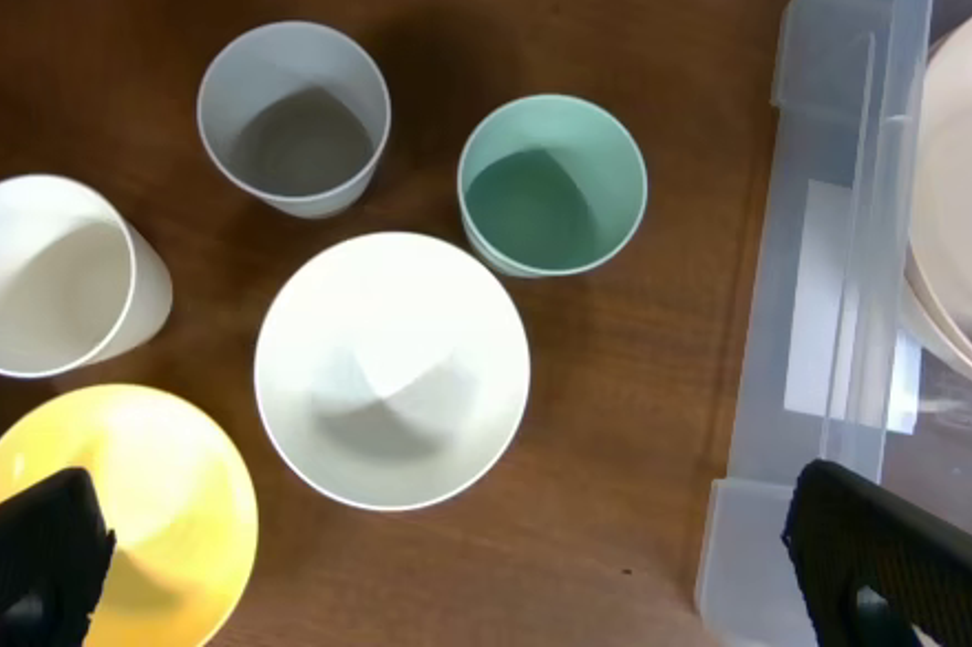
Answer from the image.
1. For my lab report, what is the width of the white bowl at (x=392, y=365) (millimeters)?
121 mm
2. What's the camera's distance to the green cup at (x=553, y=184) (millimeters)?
374 mm
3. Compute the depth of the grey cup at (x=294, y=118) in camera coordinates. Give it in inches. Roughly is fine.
14 in
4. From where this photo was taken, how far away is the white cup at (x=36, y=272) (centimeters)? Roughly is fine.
33 cm
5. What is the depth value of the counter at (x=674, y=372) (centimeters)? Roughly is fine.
37 cm
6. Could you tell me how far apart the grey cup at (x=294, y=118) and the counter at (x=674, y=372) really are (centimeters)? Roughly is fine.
23 cm
